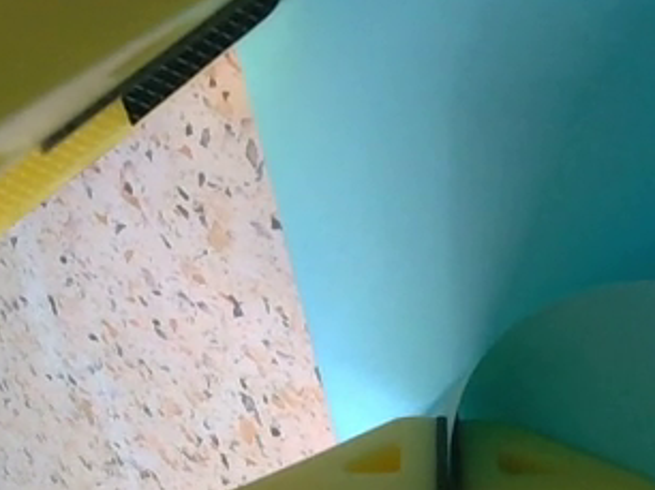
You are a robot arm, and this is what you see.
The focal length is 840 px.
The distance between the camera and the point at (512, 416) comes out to 9.2 cm.
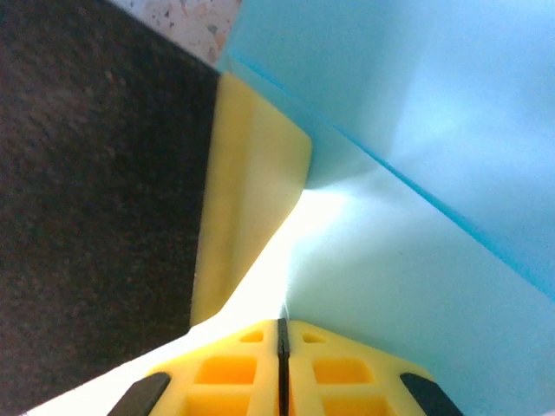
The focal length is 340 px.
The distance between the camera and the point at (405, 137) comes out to 6.6 cm.
